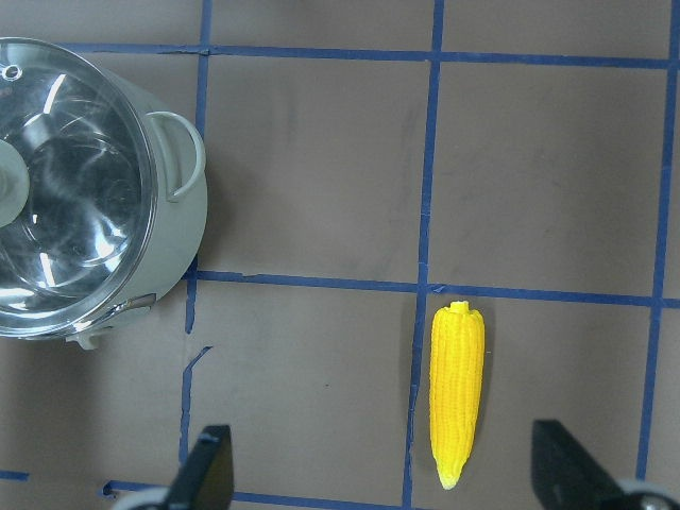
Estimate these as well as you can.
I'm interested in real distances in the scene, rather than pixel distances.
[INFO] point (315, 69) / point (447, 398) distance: 36cm
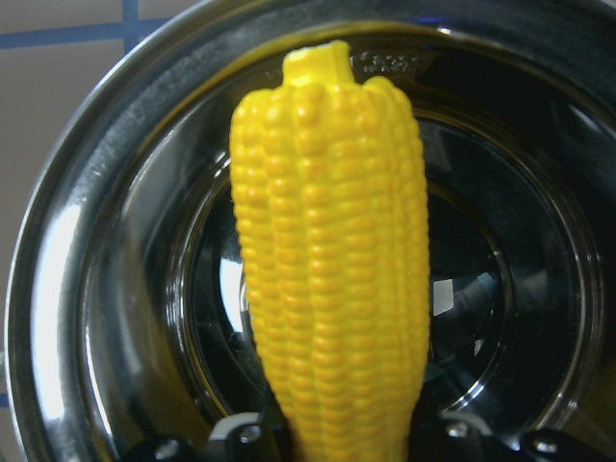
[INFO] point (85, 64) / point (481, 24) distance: 24cm
